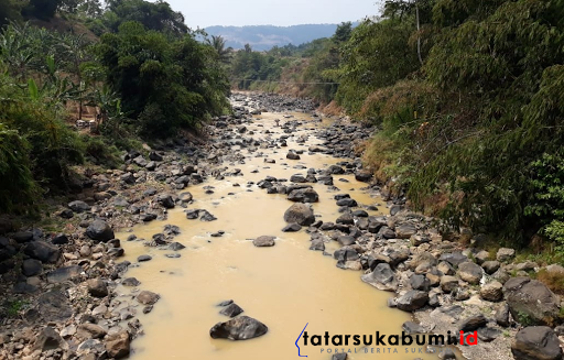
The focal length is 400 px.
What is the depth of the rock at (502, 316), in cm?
597.7
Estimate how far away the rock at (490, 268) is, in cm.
712.9
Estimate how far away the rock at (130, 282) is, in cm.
769.9
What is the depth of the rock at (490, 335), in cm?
585.2
